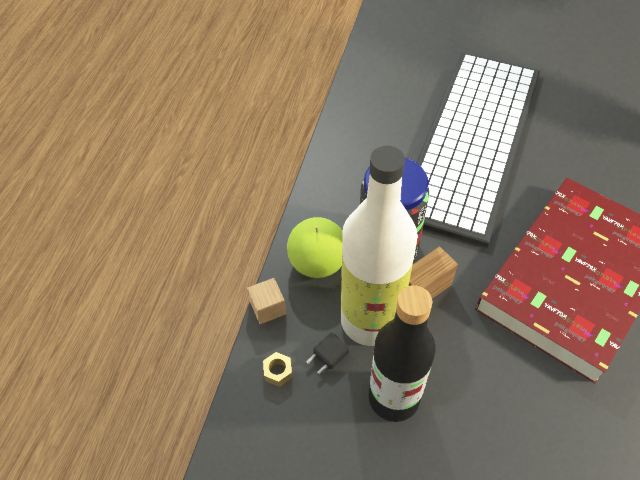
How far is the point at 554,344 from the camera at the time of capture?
30.03 inches

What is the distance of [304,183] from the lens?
0.938m

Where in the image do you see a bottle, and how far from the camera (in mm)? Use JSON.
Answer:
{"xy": [402, 357], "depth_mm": 613}

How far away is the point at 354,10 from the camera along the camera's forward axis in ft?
7.220

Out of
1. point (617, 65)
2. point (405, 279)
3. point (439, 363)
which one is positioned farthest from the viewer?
point (617, 65)

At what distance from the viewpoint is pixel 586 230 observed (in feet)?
2.764

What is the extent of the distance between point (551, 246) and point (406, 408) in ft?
0.965

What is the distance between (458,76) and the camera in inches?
40.72

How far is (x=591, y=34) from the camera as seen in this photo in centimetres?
111.1

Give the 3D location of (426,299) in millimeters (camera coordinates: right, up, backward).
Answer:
(93, -52, -565)

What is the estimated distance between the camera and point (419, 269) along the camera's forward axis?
0.794 meters

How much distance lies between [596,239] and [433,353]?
13.25 inches

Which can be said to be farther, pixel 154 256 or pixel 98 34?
pixel 98 34

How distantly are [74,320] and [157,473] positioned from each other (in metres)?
0.436

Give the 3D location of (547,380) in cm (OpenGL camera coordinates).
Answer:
(26.8, -16.5, -76.4)

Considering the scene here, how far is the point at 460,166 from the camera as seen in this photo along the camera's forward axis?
92.8cm

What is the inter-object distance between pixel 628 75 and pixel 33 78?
1728 mm

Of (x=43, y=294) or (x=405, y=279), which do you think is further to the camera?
(x=43, y=294)
